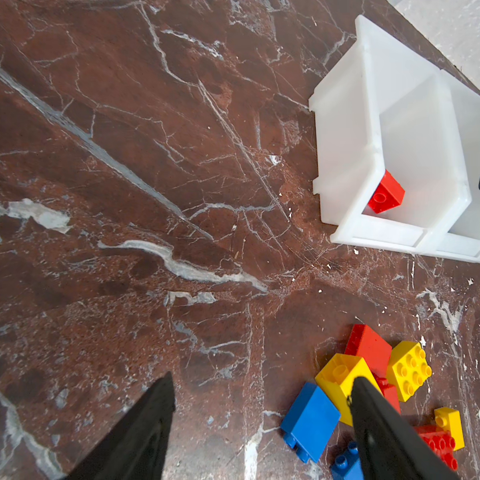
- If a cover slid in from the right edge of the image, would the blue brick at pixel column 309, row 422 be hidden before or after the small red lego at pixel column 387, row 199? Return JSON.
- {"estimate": "after"}
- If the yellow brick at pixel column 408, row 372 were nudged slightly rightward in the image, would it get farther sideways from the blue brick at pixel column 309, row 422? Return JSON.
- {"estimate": "yes"}
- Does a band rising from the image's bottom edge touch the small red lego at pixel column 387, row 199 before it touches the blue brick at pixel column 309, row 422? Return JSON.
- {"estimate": "no"}
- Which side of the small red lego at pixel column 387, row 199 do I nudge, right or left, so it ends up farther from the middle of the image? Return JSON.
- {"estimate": "left"}
